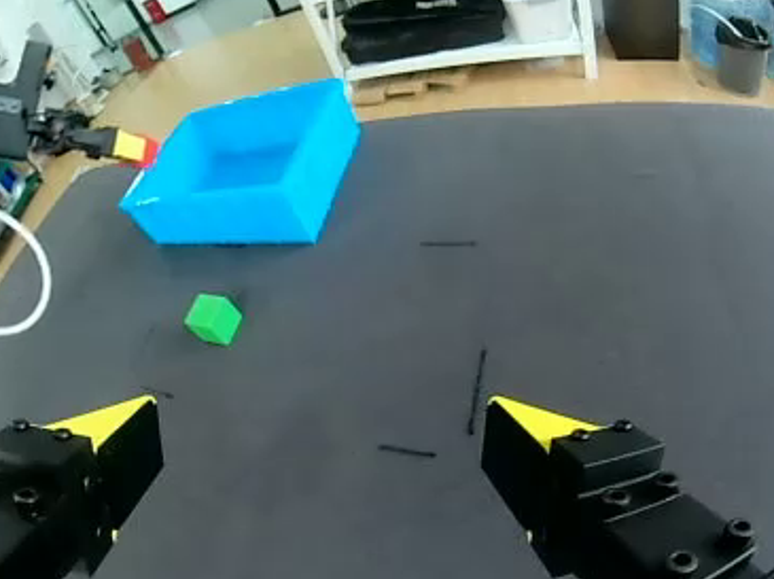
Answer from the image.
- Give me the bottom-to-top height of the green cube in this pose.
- Its top is 2.8 centimetres up.
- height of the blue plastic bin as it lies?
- I'd say 7.2 centimetres.
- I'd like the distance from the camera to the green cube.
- 35.2 centimetres.
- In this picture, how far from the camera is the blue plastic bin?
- The depth is 51.8 centimetres.
